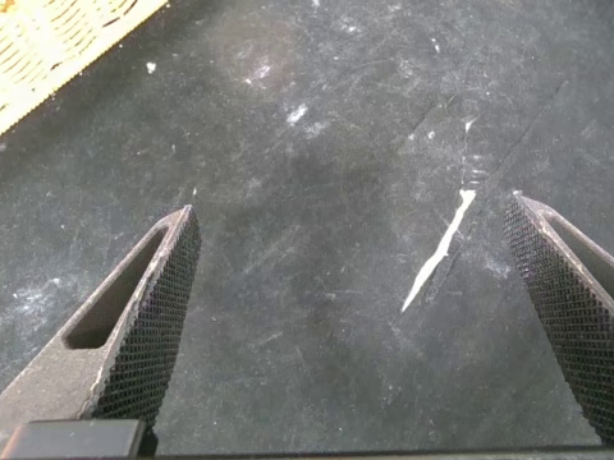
Is the spot at (401, 176) nearer than 4.3 inches to the camera or not? Write 1 for yes and 0 for no. 0
From this vantage point, how far off is the spot at (380, 286)? Use a full sentence. Looking through the camera, the spot at (380, 286) is about 9 inches away.
whats closer to the camera the spot at (608, 390) or the spot at (338, 364)
Use a full sentence. Comparing the spot at (608, 390) and the spot at (338, 364), the smaller distance from the camera belongs to the spot at (608, 390).
